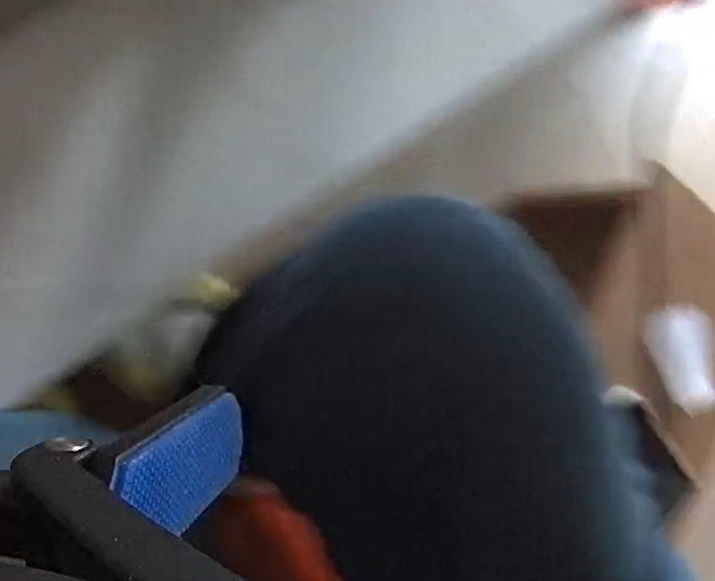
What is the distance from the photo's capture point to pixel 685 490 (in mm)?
686

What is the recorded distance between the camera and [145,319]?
1.031ft

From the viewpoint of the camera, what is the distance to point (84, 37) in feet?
0.970

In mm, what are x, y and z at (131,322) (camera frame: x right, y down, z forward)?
(-89, 14, 310)

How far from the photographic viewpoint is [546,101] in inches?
34.88

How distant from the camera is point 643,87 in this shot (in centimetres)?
94.3

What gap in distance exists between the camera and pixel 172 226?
0.316 m

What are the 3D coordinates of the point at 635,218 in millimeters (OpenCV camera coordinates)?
(237, -60, 662)

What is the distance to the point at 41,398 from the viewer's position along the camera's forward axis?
295mm

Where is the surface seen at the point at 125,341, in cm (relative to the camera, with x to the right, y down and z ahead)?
(-9.3, 2.1, 31.3)

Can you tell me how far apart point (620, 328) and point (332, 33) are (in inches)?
16.48

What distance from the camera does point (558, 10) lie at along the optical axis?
392 mm

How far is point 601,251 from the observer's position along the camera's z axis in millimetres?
689

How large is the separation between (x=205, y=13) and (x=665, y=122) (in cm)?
80.0
